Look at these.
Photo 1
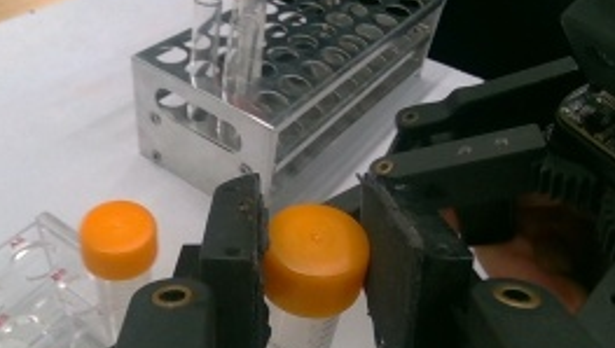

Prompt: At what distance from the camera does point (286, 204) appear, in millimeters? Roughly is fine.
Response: 323 millimetres

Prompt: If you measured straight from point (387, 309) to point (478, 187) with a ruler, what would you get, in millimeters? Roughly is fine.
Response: 82 millimetres

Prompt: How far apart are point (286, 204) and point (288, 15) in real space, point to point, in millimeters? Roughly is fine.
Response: 135 millimetres

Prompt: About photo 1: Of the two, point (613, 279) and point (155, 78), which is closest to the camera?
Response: point (613, 279)

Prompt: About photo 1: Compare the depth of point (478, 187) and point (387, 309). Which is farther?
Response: point (478, 187)

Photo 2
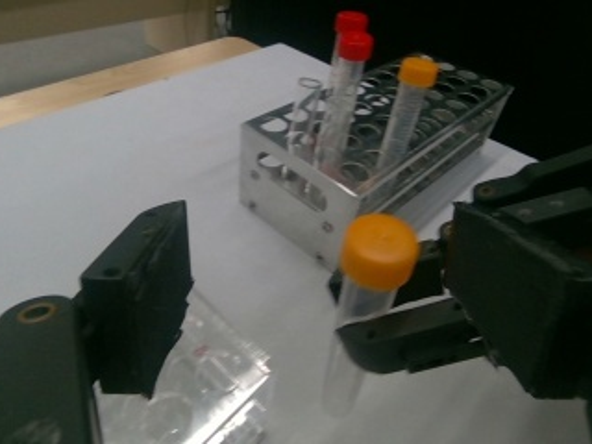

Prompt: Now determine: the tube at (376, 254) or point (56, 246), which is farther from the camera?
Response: point (56, 246)

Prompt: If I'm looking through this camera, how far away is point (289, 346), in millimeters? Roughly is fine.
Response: 243 millimetres

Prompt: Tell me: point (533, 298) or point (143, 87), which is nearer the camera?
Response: point (533, 298)

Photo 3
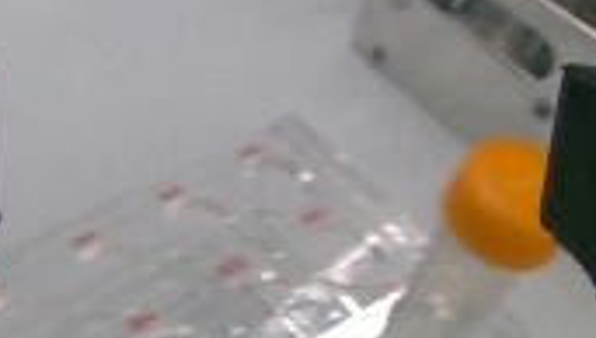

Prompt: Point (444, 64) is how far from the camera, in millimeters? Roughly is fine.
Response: 305 millimetres

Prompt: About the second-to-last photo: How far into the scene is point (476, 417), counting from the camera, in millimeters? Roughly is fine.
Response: 227 millimetres

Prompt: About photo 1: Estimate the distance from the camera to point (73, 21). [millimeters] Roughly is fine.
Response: 457 millimetres

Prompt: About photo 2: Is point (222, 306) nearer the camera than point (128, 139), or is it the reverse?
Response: point (222, 306)

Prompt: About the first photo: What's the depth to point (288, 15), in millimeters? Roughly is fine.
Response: 361 millimetres

